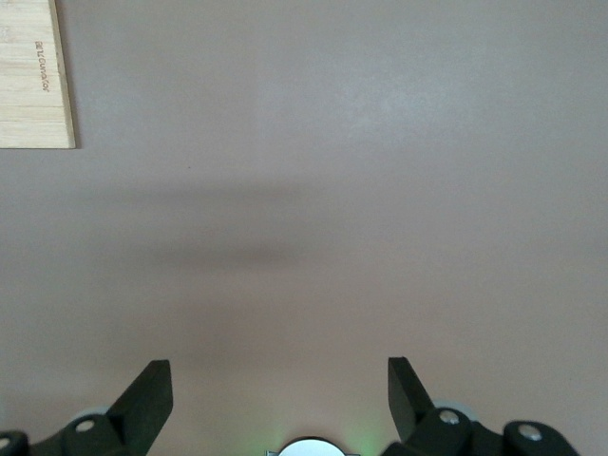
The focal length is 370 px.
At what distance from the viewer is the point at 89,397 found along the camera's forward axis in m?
0.704

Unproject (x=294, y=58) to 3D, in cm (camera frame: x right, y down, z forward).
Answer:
(-1.7, -25.4, 54.4)

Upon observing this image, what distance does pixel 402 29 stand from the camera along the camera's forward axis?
1.727 ft

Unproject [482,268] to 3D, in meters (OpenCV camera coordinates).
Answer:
(0.291, 0.064, 0.605)

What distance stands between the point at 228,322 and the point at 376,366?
276 mm

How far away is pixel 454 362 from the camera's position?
0.648 meters

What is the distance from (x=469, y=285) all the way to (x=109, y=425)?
60.7 centimetres

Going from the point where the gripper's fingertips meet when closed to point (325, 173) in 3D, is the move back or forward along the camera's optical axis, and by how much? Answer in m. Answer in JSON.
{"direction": "forward", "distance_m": 0.418}

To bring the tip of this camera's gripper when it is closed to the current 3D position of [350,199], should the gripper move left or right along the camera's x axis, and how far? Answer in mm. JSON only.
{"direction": "right", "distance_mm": 81}

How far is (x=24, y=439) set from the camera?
9.9 centimetres

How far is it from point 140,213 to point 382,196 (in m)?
0.401

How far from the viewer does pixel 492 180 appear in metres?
0.570

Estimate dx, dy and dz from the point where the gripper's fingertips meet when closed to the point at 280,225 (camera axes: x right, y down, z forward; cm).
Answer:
(-3.1, -6.6, 44.2)

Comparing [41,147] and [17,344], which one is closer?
[41,147]

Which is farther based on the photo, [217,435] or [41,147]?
[217,435]

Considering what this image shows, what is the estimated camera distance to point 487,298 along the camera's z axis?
24.30 inches

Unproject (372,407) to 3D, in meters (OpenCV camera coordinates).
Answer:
(0.123, 0.329, 0.677)

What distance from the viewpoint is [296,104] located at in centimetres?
55.9

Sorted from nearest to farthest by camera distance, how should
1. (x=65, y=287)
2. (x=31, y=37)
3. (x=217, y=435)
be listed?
(x=31, y=37) → (x=65, y=287) → (x=217, y=435)

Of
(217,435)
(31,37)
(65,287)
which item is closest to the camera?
(31,37)

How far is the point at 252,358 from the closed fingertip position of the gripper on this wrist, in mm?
539

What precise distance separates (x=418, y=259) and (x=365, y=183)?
155 mm

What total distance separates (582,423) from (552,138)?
0.520m

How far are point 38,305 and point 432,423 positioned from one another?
77.0 centimetres

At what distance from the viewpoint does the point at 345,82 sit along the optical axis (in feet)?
1.796

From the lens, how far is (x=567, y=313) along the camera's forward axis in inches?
24.23

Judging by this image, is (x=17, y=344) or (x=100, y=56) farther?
(x=17, y=344)
